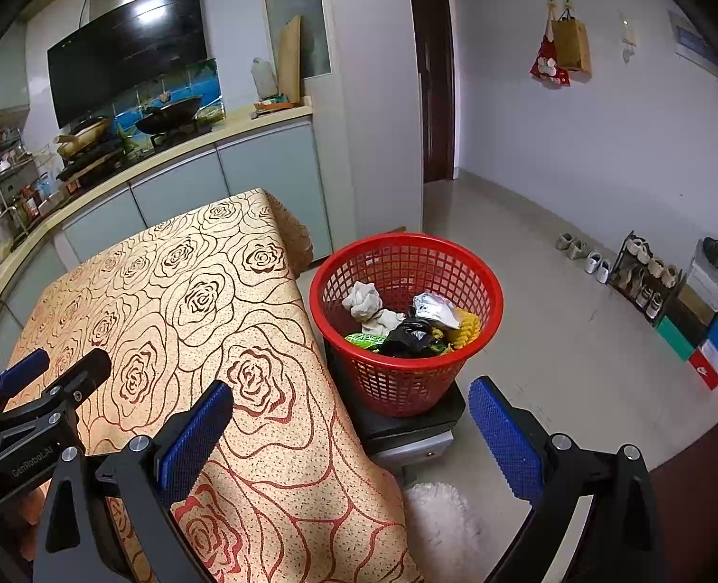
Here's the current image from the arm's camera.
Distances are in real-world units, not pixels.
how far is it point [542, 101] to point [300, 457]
Approximately 2069 mm
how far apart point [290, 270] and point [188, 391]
Approximately 183 mm
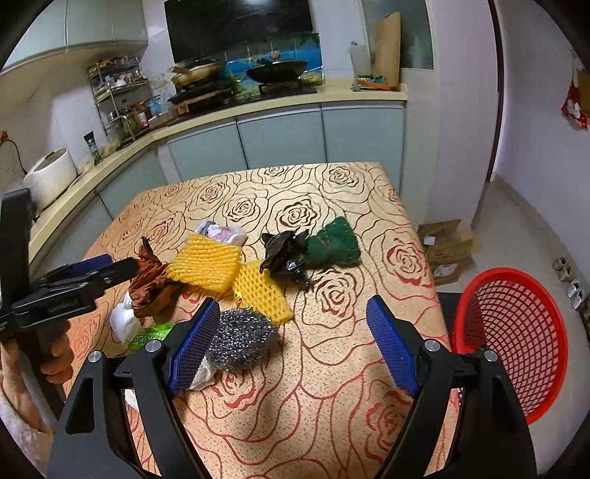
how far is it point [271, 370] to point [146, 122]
Approximately 1471 mm
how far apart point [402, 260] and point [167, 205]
Approximately 461 mm
